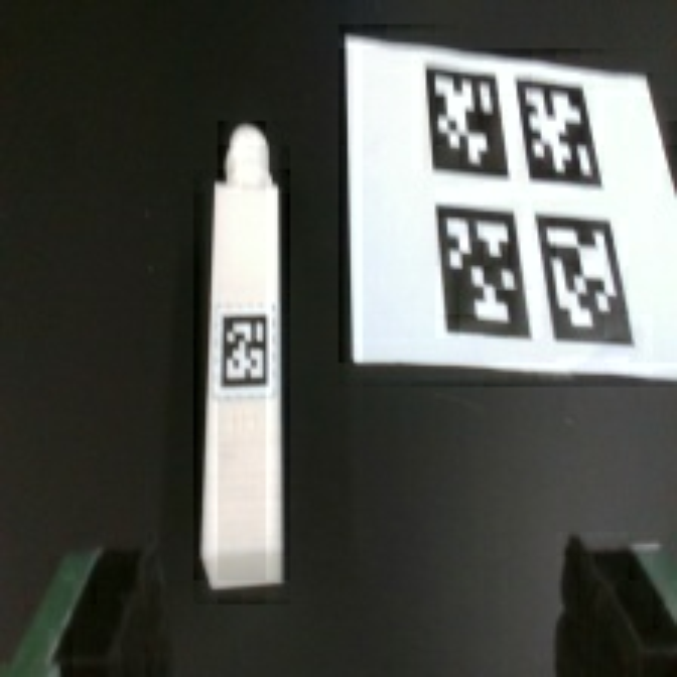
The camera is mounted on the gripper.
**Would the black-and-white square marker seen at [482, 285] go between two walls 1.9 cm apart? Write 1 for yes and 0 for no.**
0

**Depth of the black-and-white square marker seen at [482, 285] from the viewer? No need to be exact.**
27 cm

